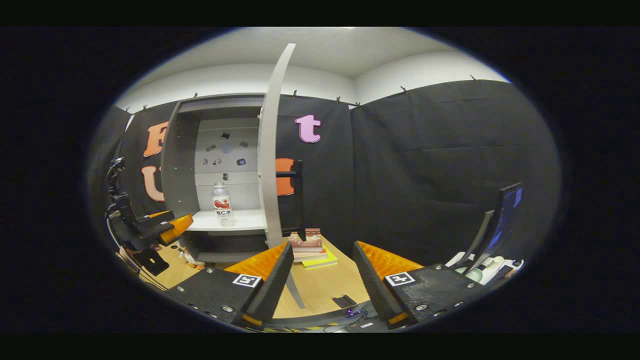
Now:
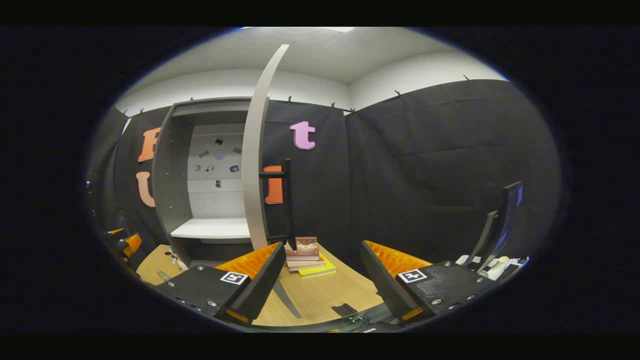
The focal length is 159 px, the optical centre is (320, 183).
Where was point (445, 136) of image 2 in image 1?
[449, 134]
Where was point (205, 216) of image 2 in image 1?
[212, 209]
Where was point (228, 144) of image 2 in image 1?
[234, 138]
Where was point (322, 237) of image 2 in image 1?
[326, 229]
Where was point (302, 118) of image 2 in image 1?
[308, 112]
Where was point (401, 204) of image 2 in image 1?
[403, 199]
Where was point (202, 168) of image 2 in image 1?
[209, 161]
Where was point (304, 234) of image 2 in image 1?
[308, 226]
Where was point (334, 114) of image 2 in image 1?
[339, 108]
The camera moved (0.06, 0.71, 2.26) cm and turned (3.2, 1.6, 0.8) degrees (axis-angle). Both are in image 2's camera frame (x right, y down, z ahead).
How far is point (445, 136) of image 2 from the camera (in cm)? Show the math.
In image 1: (449, 134)
Lens distortion: too large to triangulate
Estimated depth ≈ 59.0 cm
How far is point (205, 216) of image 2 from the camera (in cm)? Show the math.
In image 1: (212, 209)
Lens distortion: too large to triangulate
Estimated depth ≈ 66.4 cm
